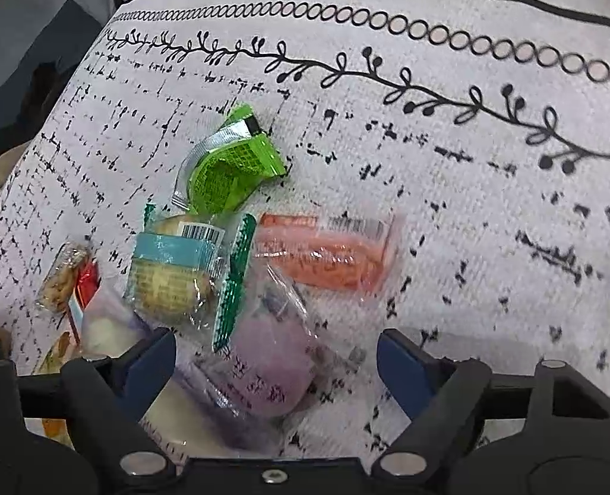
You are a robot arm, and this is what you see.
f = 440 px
1. What is the distance between the camera and the orange packet at [328, 254]? Use inches. Format: JSON
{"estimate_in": 6.2}
2. What is the distance between the camera and the spot at [371, 286]? Use inches. Format: JSON
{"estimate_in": 6.3}
3. What is the distance between the camera and the blue-banded cookie at [173, 272]? Use inches. Format: JSON
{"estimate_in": 7.4}
4. What is the distance between the camera and the green packet at [233, 171]? Use inches. Format: JSON
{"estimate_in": 7.8}
5. What is the distance between the camera and the purple snack packet at [268, 367]? Use inches. Format: JSON
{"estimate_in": 6.0}
